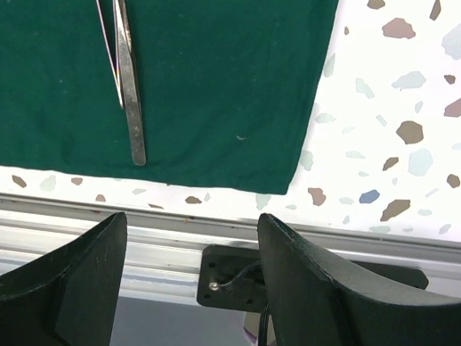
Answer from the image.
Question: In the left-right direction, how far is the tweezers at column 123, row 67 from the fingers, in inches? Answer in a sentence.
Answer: Compared with the fingertips, the tweezers at column 123, row 67 sits off to the side by 1.8 in left.

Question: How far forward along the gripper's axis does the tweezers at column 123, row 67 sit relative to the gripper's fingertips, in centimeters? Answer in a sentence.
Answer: Depth-wise, along the approach, the tweezers at column 123, row 67 lies in front of the fingers by 12.4 cm.

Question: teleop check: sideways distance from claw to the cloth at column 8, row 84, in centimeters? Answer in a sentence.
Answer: Centering the tool tip on the cloth at column 8, row 84 calls for a sideways translation of 13.1 cm left.

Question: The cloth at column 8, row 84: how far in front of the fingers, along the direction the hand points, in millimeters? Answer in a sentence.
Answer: In the pointing direction, the distance still to close between the jaws and the cloth at column 8, row 84 is 128 mm.

